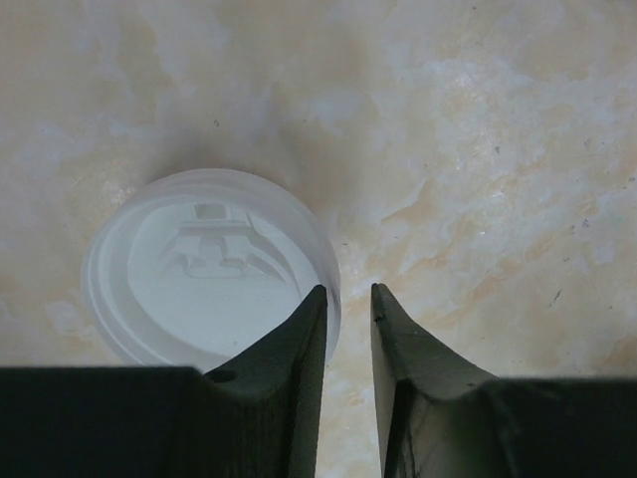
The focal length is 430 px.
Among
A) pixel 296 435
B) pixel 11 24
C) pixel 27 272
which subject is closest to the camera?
pixel 296 435

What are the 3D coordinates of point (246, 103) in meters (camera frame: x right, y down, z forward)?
(-0.027, -0.052, 0.167)

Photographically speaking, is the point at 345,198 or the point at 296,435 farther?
the point at 345,198

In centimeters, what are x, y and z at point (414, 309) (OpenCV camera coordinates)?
(4.7, 3.4, 20.6)

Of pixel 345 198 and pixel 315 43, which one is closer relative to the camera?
pixel 315 43

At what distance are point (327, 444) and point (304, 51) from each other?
196mm

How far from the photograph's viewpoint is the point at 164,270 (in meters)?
0.163

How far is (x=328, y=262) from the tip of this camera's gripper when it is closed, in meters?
0.015

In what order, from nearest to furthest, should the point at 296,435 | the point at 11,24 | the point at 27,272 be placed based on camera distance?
the point at 296,435
the point at 11,24
the point at 27,272

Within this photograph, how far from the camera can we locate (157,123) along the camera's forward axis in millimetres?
168

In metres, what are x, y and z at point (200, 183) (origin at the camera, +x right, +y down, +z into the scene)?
(-0.037, -0.018, 0.140)

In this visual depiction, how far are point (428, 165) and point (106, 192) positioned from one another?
0.431 ft

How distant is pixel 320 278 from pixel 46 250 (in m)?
0.117

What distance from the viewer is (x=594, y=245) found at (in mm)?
201

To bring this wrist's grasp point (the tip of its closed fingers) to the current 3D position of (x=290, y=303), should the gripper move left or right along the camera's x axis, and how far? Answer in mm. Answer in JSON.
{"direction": "left", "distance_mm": 21}

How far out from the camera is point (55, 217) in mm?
178

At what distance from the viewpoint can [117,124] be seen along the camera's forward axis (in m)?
0.167

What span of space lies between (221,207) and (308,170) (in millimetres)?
44

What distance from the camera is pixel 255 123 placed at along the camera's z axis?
0.170m

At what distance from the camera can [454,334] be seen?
8.41 inches

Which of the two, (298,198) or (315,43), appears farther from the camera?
(298,198)

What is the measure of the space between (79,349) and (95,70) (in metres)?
0.121

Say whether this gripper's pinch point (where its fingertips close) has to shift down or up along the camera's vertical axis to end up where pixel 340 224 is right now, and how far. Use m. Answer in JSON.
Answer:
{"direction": "up", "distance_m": 0.026}

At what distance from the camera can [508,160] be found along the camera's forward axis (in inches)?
7.18

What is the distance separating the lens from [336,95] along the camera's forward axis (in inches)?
6.61

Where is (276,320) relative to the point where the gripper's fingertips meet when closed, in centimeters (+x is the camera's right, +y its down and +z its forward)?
(-2.7, 1.3, 2.5)

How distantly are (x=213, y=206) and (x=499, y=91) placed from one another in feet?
0.402
